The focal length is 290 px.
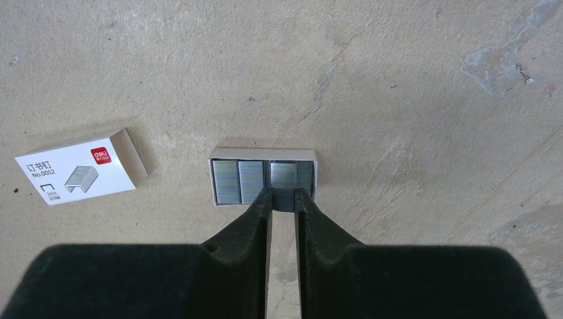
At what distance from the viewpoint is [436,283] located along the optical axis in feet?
0.104

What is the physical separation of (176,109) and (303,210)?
8.7 cm

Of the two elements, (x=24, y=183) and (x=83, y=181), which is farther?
(x=24, y=183)

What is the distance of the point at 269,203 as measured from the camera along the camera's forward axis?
0.121 meters

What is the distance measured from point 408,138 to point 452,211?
0.190 ft

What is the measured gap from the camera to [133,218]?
18.0 cm

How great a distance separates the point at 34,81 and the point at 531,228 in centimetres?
29.1

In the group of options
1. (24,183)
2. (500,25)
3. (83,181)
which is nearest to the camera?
(500,25)

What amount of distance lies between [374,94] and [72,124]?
0.159m

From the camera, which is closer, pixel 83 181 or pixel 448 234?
pixel 83 181

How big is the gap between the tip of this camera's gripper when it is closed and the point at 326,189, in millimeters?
30

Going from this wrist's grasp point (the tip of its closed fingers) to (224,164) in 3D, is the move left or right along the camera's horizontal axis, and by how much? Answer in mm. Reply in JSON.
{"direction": "left", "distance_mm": 31}

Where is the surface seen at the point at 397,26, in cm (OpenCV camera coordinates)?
(5.0, -6.2, 12.8)

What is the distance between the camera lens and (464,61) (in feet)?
0.440

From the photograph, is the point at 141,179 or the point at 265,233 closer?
the point at 265,233

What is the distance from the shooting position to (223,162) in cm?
14.9

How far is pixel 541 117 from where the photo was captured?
0.145 metres

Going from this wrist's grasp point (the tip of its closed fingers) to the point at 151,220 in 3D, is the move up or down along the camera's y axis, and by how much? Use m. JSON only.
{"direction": "down", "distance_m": 0.020}

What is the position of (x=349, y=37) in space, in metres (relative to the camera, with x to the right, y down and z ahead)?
(0.029, -0.058, 0.131)

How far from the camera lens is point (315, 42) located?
13.2 cm

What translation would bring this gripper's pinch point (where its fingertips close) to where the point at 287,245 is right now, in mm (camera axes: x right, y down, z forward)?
(2, 37, 37)

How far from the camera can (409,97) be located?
142 mm

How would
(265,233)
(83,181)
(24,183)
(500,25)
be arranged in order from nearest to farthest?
(265,233) → (500,25) → (83,181) → (24,183)

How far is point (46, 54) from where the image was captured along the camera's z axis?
0.449 feet

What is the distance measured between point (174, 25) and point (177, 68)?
1.9 centimetres

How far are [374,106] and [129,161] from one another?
0.426 feet

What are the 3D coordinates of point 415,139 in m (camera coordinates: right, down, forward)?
(0.068, -0.013, 0.152)
